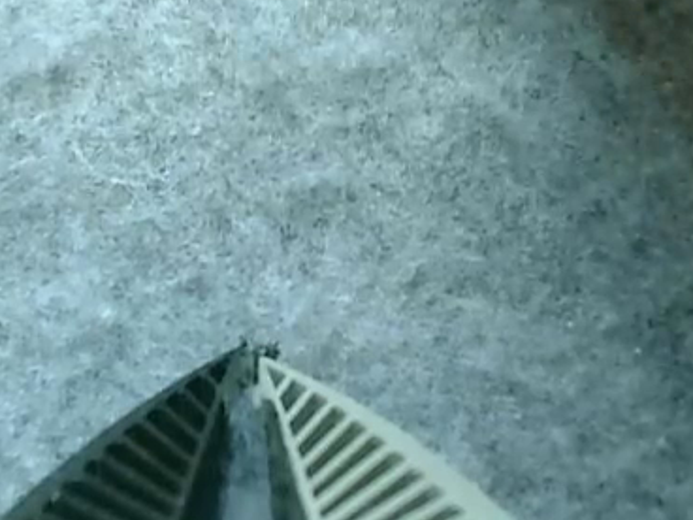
estimated depth of point column 55, row 294: 14.0 centimetres
point column 144, row 341 range from camera: 13.9 centimetres
point column 648, row 357 depth: 13.8 centimetres
point column 108, row 360 range from camera: 13.9 centimetres
range to point column 417, row 17: 14.3 centimetres
